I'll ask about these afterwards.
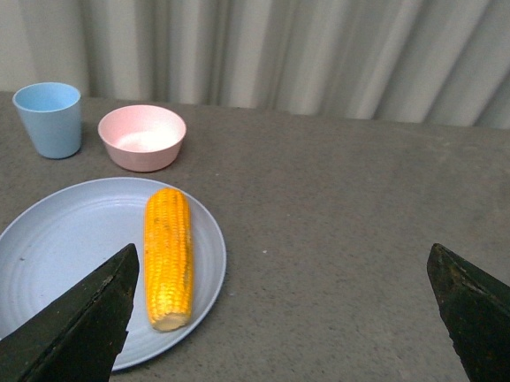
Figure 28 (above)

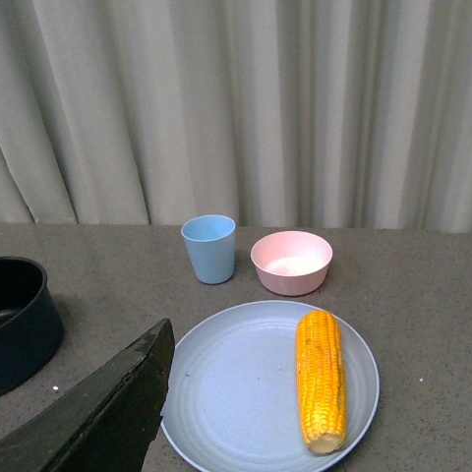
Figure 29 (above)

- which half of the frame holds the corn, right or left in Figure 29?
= right
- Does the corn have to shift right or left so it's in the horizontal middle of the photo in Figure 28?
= right
